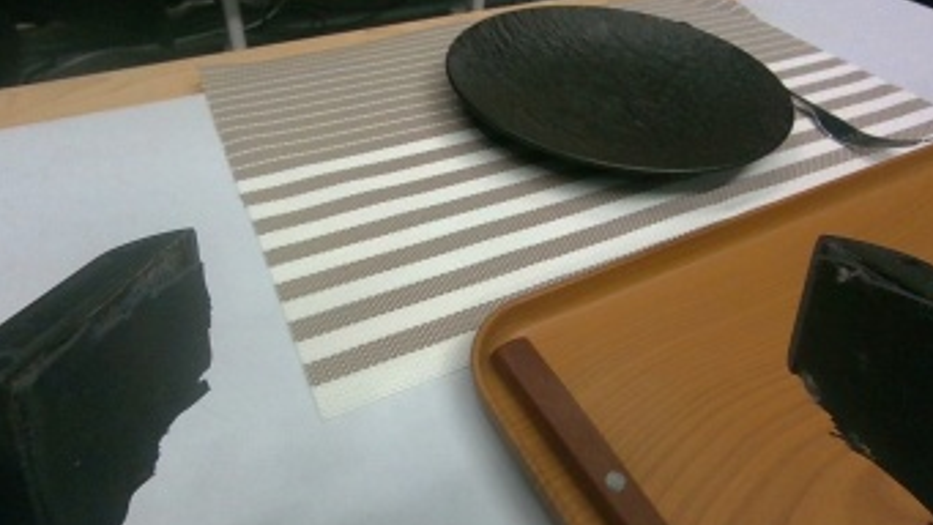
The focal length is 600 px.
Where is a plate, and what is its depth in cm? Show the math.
Pixel: (603, 86)
Opposite edges: (448, 66), (792, 115)
Size in pixels = √((792 − 448)² + (115 − 66)²) = 347 px
True size ≈ 20.1 cm
Distance from the camera = focal length × true size ÷ size in pixels = 600 × 20.1 ÷ 347 = 34.8 cm
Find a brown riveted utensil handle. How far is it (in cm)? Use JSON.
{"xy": [630, 512], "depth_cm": 17.7}
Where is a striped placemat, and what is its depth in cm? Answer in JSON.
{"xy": [417, 225], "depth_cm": 28.8}
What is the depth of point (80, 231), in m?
0.276
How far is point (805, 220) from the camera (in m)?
0.297
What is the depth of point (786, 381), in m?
0.224
